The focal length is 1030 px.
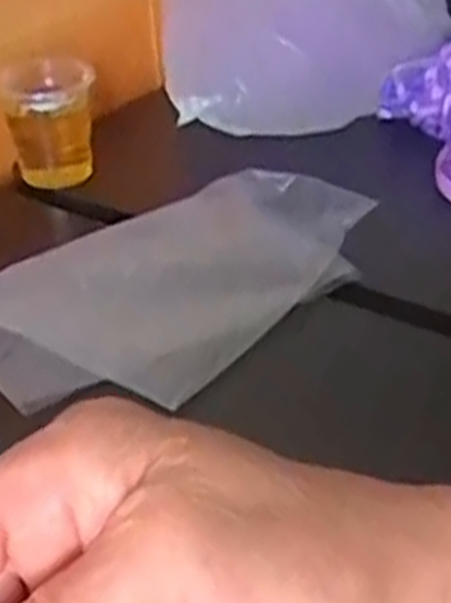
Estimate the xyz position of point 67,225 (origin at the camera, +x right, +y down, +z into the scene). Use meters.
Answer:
(-0.101, -0.048, 0.678)

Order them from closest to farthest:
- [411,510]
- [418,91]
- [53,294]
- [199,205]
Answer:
[411,510] < [53,294] < [199,205] < [418,91]

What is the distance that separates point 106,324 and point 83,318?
0.01m

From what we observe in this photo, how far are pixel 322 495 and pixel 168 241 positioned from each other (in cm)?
36.8

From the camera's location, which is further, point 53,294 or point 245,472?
point 53,294

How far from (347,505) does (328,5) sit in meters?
0.52

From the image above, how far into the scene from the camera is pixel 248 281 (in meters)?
0.56

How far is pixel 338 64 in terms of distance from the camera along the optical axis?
702mm

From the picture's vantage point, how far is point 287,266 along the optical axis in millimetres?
581

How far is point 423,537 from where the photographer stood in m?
0.23

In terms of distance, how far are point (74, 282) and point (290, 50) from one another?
0.23 metres

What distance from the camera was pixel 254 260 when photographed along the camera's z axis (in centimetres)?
58.1

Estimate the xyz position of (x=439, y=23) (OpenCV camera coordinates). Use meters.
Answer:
(0.152, -0.197, 0.735)

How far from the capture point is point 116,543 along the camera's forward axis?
8.41 inches

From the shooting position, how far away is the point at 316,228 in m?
0.59

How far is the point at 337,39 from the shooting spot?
69.3 centimetres

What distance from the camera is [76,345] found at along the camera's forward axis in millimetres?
502

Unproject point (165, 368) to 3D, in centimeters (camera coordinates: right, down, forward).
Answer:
(-2.8, 3.2, 48.8)

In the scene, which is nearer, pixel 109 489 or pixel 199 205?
pixel 109 489

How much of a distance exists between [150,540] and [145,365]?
27.9 centimetres

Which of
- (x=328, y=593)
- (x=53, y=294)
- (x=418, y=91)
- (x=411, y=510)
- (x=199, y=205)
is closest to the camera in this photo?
(x=328, y=593)

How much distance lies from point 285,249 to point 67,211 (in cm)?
15.6

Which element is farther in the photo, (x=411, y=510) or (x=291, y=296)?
(x=291, y=296)
